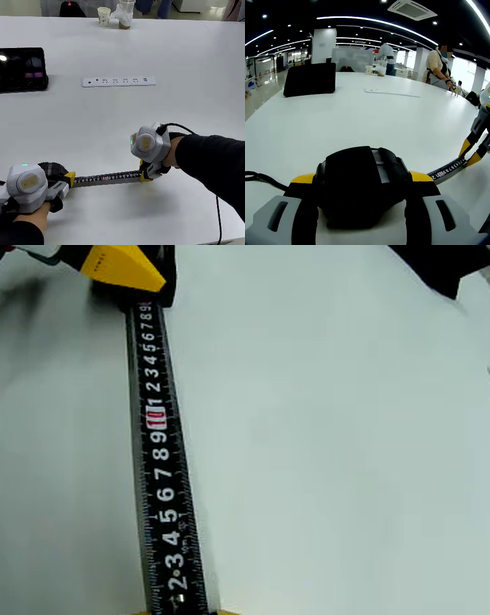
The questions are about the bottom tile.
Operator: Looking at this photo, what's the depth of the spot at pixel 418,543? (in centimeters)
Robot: About 15.2 cm from the camera.
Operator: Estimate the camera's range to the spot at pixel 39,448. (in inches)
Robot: It's 5.1 in away.
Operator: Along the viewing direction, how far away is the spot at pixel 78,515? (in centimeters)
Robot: 12.0 cm or so.
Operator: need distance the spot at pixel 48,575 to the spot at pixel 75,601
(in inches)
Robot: I get 0.8 in.
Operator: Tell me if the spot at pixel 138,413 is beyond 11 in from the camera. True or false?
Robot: false
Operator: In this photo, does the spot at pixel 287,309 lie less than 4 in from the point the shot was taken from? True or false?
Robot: false
